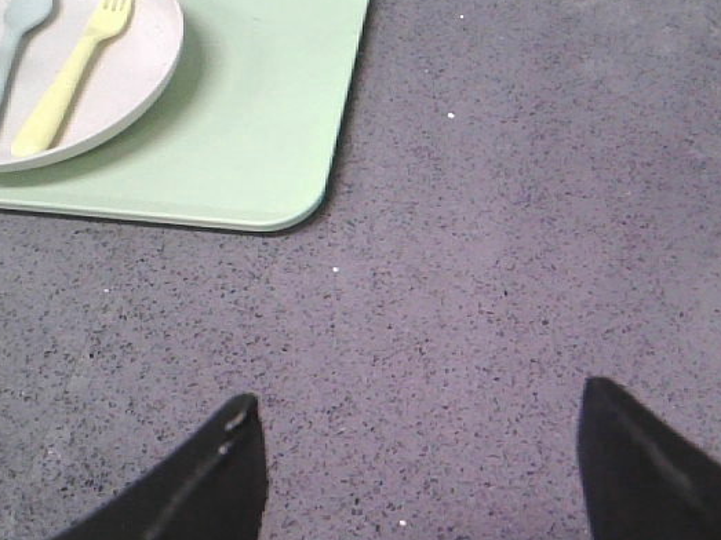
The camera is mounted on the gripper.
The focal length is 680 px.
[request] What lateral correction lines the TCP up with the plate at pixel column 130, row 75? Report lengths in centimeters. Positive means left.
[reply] +20.0
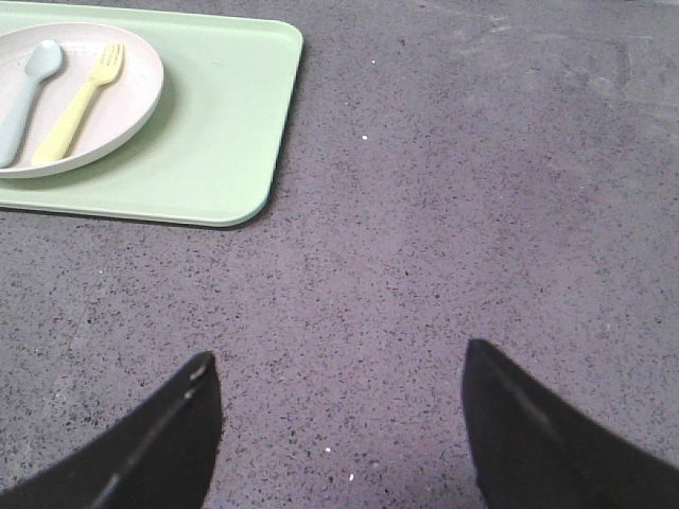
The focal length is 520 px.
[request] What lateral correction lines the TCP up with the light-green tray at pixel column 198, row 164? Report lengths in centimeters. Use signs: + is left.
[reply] +11.7
